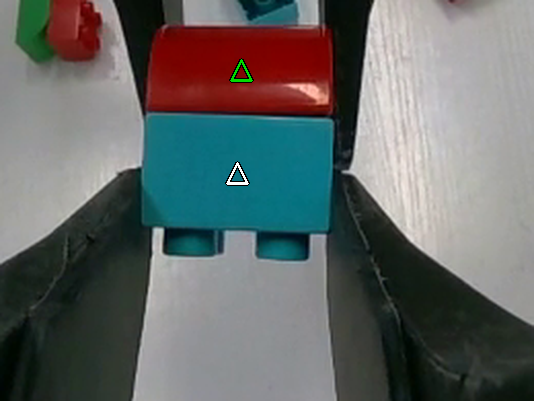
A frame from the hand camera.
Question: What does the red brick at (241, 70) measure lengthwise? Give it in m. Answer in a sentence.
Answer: Lengthwise, the red brick at (241, 70) comes in at around 0.031 m.

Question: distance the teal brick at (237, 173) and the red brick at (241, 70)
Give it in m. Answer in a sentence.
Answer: The distance of the teal brick at (237, 173) from the red brick at (241, 70) is about 0.018 m.

